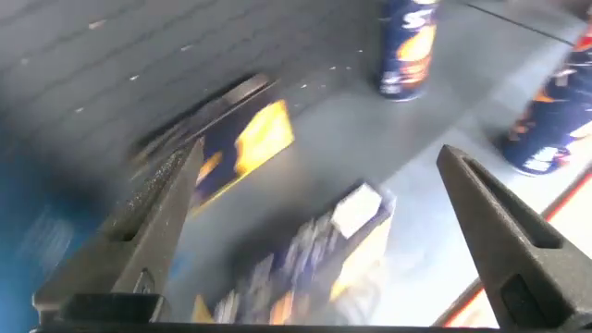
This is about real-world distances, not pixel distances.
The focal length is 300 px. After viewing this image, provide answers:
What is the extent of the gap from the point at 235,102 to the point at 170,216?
0.235 meters

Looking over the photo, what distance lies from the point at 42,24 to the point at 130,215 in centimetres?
20.6

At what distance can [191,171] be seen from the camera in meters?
0.116

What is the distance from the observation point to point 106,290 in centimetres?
6.7

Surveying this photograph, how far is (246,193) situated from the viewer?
377mm

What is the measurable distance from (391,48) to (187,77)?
0.241 metres

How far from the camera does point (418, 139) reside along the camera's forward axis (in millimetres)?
392

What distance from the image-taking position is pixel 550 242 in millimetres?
83

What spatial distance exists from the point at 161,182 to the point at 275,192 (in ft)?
0.890

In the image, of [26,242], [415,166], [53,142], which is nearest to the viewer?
[26,242]

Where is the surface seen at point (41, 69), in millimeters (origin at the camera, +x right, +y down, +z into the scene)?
(-188, -74, 223)

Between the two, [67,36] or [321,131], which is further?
[321,131]

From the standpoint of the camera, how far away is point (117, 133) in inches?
11.50

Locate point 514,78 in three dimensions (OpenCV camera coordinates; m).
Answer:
(0.305, -0.131, 0.433)

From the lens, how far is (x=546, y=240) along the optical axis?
0.084 m

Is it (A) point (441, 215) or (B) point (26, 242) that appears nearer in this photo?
(B) point (26, 242)

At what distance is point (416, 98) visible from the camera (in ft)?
1.417

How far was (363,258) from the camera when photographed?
26.5 centimetres

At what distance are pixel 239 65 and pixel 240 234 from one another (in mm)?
187

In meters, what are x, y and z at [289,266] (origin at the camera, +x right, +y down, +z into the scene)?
(-0.006, 0.066, 0.211)

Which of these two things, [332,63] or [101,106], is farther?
[332,63]

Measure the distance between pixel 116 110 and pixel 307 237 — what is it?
0.208 m

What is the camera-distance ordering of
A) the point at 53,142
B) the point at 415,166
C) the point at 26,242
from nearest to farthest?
the point at 26,242, the point at 53,142, the point at 415,166
